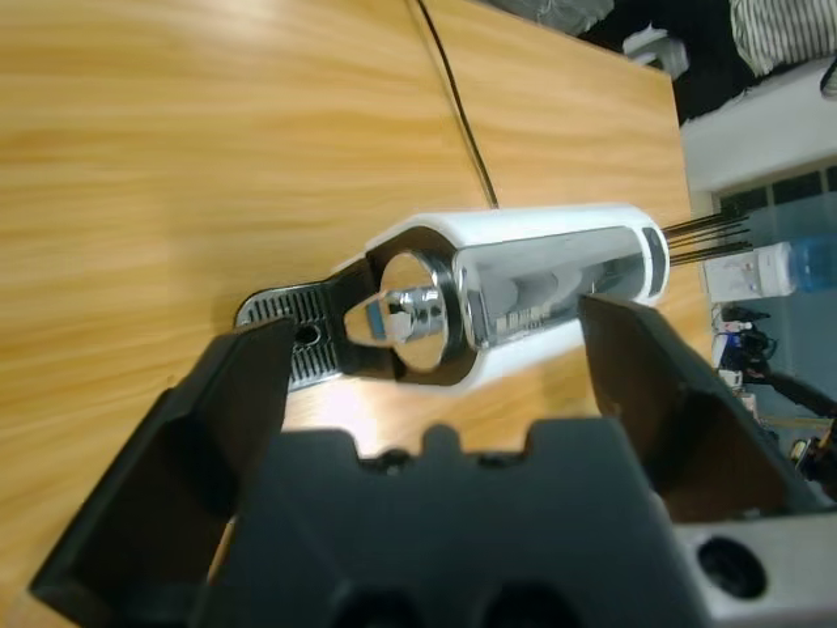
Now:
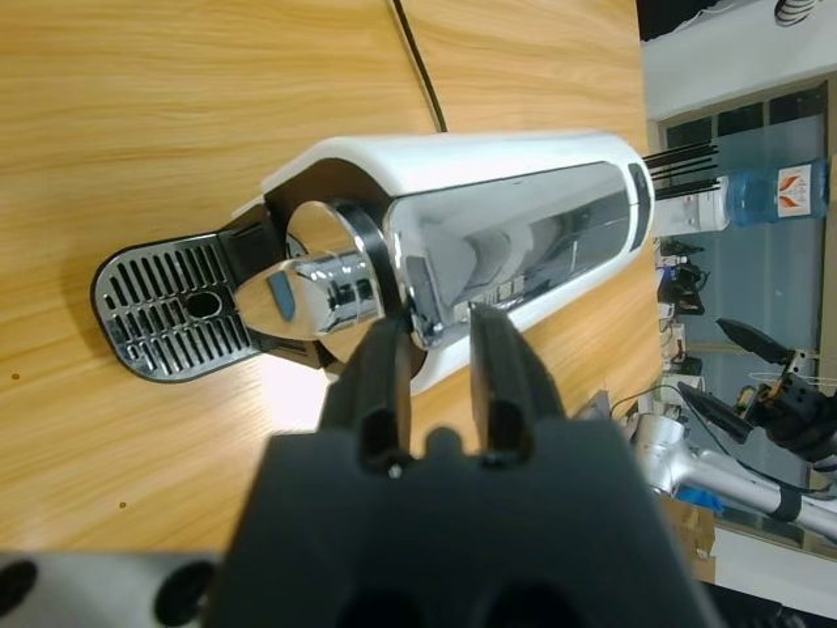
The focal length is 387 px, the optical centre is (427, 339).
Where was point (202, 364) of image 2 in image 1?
[300, 380]
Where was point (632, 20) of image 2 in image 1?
[670, 108]
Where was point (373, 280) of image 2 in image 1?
[442, 306]
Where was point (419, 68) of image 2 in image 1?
[477, 161]
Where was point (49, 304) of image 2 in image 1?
[201, 326]
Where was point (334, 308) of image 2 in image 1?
[413, 324]
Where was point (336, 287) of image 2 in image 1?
[416, 310]
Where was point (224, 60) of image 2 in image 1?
[335, 160]
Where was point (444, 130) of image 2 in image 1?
[495, 205]
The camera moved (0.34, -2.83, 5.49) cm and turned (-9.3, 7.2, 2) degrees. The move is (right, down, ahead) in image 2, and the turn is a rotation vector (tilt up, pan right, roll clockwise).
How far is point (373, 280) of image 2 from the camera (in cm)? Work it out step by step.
Match in image 1: (442, 306)
Lens distortion: small
Corrected for the turn = (442, 306) rotated by (9.3, -7.2, -2) degrees = (391, 241)
Parallax in y = 241 - 280 = -39 px
Pixels from centre = 241 - 339 = -98 px
Depth = (focal length · move down - pixels from centre · move ahead) / parallax = (387 · (-2.83) - (-98) · 5.49) / (-39) = (-1095.21 - (-538.02)) / (-39) = -557.19 / (-39) = 14.3 cm
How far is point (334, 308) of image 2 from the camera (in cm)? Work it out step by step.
Match in image 1: (413, 324)
Lens distortion: small
Corrected for the turn = (413, 324) rotated by (9.3, -7.2, -2) degrees = (361, 261)
Parallax in y = 261 - 308 = -47 px
Pixels from centre = 261 - 339 = -78 px
Depth = (focal length · move down - pixels from centre · move ahead) / parallax = (387 · (-2.83) - (-78) · 5.49) / (-47) = (-1095.21 - (-428.22)) / (-47) = -666.99 / (-47) = 14.2 cm
